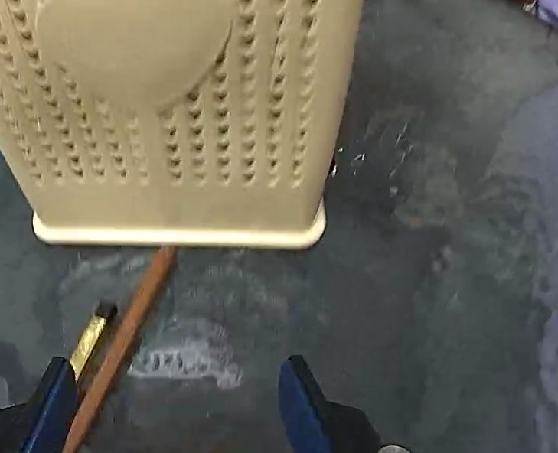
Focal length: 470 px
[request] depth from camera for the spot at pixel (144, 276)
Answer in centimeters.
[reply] 19.0 centimeters
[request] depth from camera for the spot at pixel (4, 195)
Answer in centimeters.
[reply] 21.6 centimeters
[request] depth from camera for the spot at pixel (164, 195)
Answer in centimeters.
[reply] 18.2 centimeters
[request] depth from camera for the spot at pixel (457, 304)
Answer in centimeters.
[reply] 19.3 centimeters
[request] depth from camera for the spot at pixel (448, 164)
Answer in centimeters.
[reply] 25.1 centimeters
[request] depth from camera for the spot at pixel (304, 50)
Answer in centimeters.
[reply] 13.4 centimeters
